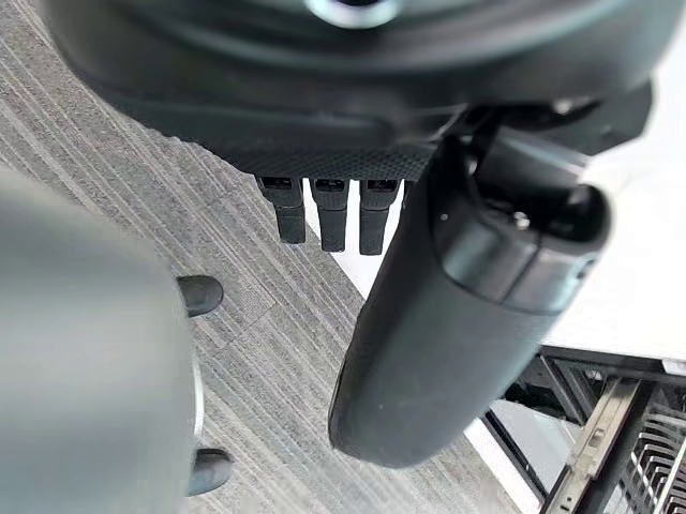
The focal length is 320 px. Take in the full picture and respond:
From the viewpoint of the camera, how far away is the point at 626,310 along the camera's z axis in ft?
0.892

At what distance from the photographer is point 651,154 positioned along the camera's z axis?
191mm

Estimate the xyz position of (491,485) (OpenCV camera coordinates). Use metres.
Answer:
(0.327, 0.528, 0.789)

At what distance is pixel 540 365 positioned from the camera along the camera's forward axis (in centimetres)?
40.8

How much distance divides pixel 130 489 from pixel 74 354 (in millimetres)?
41

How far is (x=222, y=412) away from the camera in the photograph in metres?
0.545

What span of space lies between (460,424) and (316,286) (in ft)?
1.920

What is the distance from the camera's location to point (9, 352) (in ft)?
0.228

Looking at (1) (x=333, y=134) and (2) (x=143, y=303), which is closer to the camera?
(1) (x=333, y=134)

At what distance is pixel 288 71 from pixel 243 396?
0.609m

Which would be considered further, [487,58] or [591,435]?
[591,435]

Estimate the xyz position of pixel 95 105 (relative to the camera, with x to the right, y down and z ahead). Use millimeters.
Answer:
(-418, -265, 501)

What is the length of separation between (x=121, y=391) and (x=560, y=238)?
11.0 cm

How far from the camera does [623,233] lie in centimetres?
23.2

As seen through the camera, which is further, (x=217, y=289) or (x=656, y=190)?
(x=217, y=289)

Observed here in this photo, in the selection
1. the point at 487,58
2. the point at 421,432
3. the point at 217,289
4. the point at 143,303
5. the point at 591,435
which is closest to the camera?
the point at 487,58

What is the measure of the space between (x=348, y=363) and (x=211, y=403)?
57.1cm

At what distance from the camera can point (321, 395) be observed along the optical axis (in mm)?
623

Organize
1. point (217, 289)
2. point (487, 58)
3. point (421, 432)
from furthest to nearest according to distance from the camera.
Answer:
1. point (217, 289)
2. point (421, 432)
3. point (487, 58)

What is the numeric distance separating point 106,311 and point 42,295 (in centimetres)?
1.5

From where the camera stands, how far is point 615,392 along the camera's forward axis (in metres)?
0.330

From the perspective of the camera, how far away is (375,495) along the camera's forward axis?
0.655 meters

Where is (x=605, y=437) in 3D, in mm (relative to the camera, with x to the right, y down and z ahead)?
(237, 160, 307)
